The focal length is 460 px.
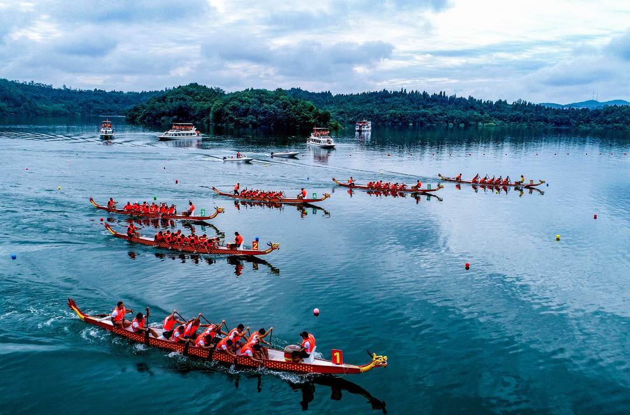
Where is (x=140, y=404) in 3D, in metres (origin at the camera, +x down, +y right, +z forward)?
(8.61, -7.65, 19.95)

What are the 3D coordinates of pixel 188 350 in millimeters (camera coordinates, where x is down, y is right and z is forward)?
(7202, -6364, 22953)

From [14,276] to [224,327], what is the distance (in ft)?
52.1

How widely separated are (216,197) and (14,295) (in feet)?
100

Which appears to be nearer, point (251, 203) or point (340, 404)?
point (340, 404)

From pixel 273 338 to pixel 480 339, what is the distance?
11.6m

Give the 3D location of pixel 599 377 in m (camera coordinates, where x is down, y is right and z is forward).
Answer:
(8.52, 14.26, 22.80)

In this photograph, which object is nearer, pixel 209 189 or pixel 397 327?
pixel 397 327

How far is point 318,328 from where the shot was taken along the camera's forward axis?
2611cm

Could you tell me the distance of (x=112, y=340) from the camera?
79.5 ft

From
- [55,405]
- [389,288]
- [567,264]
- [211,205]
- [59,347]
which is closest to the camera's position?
[55,405]

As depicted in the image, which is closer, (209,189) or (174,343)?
(174,343)

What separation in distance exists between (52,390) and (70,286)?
404 inches

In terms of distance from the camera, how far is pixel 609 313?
29172 millimetres

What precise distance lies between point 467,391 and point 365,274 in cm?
1344

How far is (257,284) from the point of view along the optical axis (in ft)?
104

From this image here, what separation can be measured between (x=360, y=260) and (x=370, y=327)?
34.5 feet

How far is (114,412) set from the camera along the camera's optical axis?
19516 millimetres

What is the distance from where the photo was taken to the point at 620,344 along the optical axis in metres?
25.8

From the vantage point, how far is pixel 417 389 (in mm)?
21234

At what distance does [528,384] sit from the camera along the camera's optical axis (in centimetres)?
2202

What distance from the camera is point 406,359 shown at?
23.5 m

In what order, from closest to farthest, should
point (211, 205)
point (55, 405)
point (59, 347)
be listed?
point (55, 405) < point (59, 347) < point (211, 205)
